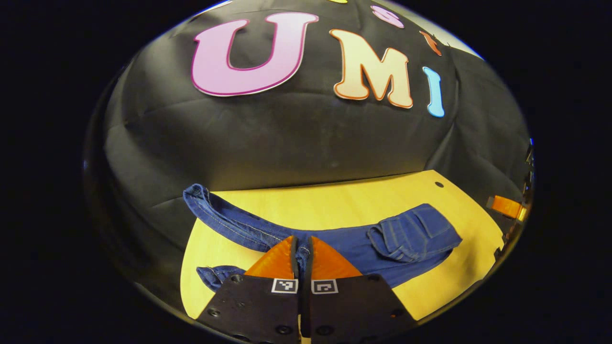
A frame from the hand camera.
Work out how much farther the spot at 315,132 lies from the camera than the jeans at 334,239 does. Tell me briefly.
Around 9.5 cm, I think.
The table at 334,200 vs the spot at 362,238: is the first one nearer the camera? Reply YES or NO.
NO.
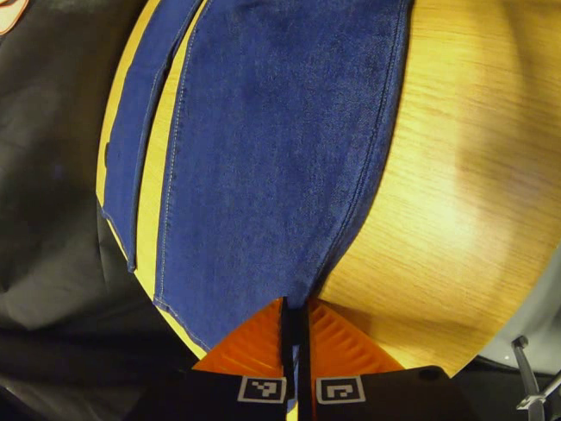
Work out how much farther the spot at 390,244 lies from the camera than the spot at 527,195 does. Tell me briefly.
Around 3.9 cm, I think.
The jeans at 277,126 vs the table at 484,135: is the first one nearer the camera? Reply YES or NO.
NO.
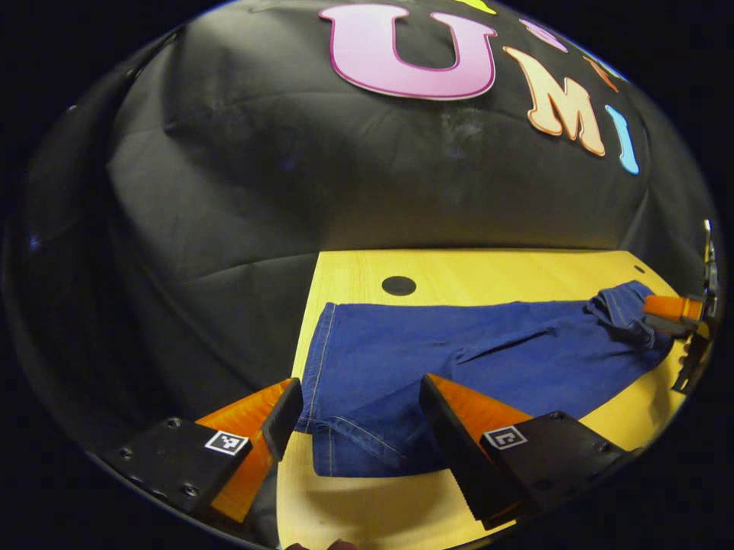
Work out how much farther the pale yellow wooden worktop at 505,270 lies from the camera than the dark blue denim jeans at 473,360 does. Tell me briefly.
Around 19.5 cm, I think.
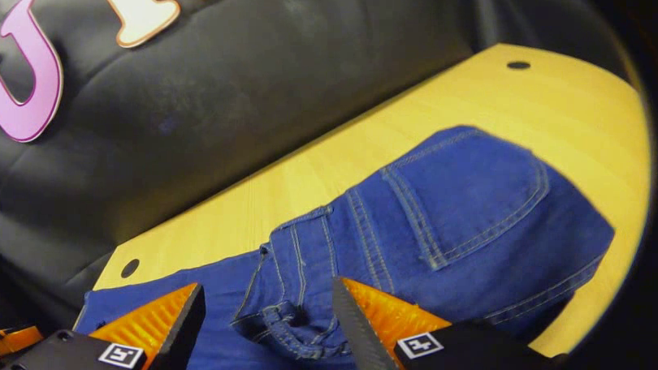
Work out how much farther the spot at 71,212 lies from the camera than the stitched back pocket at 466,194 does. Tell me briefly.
Around 16.5 cm, I think.
